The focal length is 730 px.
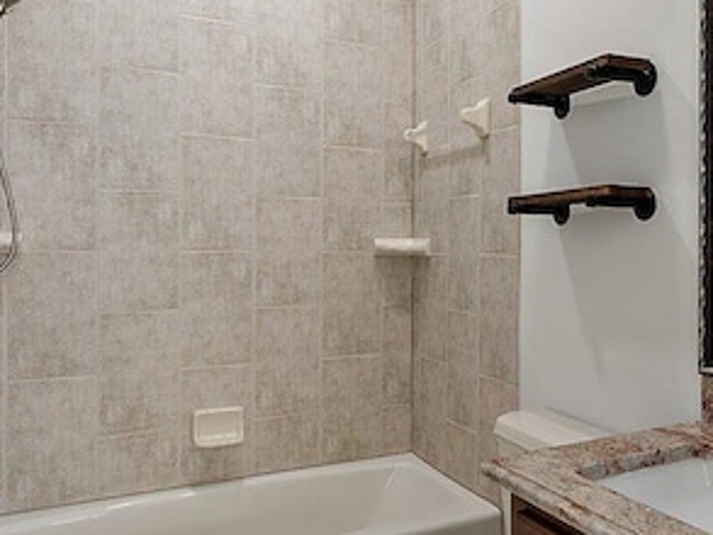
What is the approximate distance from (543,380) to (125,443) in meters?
1.45

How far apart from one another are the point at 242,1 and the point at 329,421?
158cm

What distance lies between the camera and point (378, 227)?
9.63 ft

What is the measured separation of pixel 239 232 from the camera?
9.09ft

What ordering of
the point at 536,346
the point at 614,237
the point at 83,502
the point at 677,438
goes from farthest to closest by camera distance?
the point at 83,502 → the point at 536,346 → the point at 614,237 → the point at 677,438

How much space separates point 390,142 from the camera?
9.68 ft

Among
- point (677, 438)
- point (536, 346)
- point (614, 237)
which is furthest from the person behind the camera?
point (536, 346)

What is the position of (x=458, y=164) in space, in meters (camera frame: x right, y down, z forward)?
(0.37, -0.37, 2.59)

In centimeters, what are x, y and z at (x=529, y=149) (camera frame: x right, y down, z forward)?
(52, -36, 214)

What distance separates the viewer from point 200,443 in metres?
2.71

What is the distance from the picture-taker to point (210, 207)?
8.99 feet

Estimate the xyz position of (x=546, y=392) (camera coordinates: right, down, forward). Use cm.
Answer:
(56, 37, 206)

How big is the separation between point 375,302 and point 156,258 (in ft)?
2.63

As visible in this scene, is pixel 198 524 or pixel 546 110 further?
pixel 198 524

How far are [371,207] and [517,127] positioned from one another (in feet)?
2.82

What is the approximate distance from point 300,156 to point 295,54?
38 cm

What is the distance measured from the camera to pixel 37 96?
8.41 feet

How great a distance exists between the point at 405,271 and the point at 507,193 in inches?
31.7

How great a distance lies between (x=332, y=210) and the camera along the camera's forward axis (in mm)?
2878

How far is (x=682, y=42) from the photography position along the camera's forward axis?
1.53 m

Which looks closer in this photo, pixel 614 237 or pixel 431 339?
pixel 614 237

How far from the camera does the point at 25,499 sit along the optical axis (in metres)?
2.58
